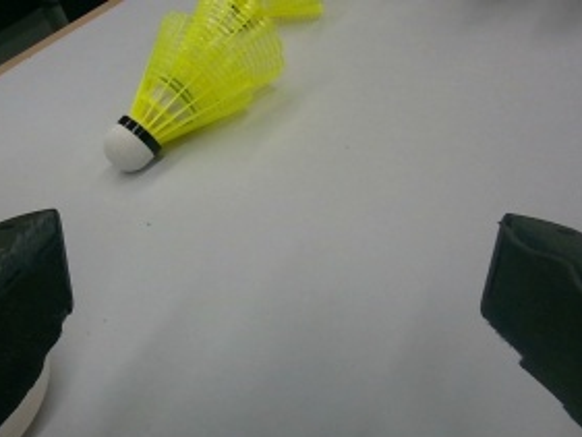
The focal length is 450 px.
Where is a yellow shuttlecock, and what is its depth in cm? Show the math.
Location: (216, 61)
Edge pixels: (157, 35), (208, 122)
Apparent span = sqrt((208 - 157)^2 + (122 - 35)^2) = 101 px
True span ≈ 5.3 cm
Depth = focal length * true span / apparent span = 450 * 5.3 / 101 = 23.6 cm
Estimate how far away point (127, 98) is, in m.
0.317
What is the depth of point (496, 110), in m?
0.213
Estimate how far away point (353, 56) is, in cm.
28.3
